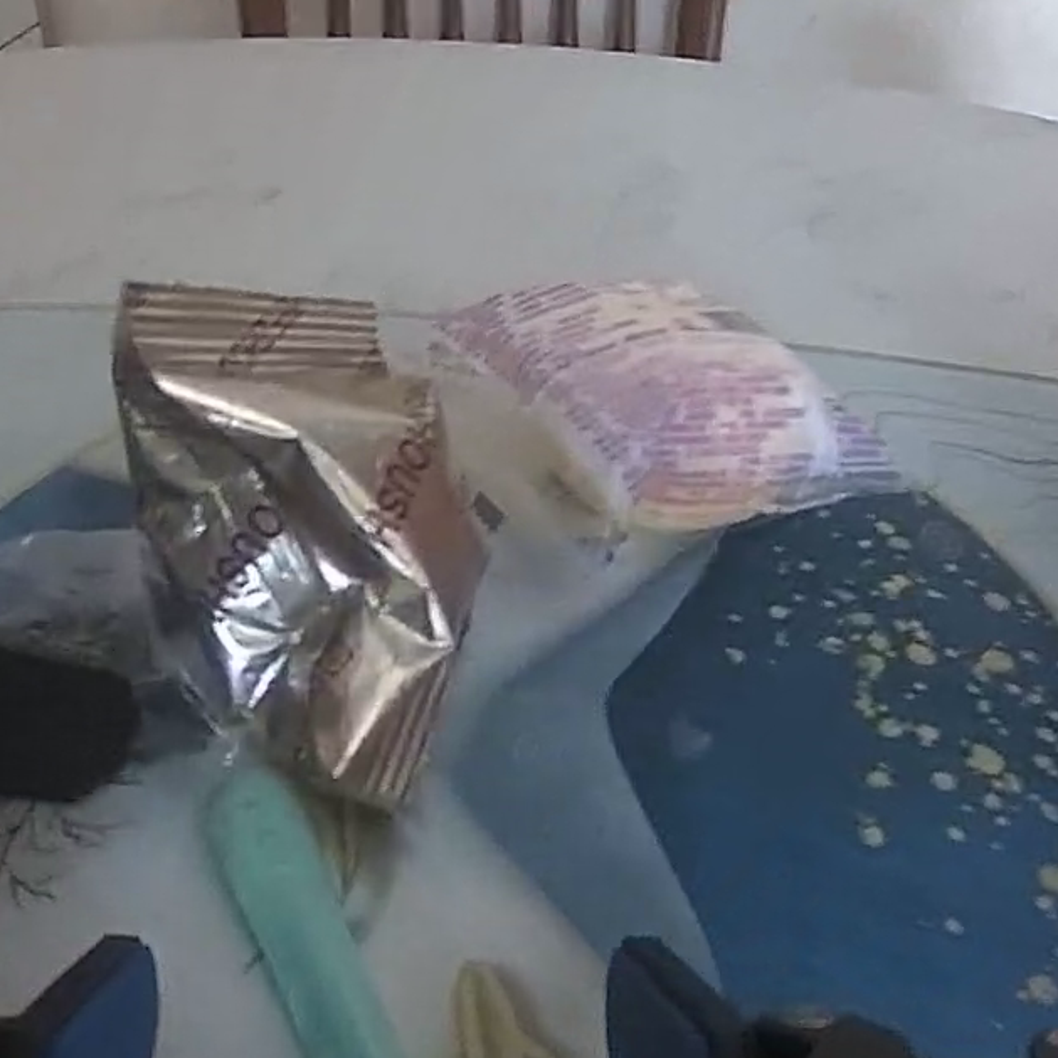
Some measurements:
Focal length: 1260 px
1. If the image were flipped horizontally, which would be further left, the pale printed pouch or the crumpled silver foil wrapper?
the pale printed pouch
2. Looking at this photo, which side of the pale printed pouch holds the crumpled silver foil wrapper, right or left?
left
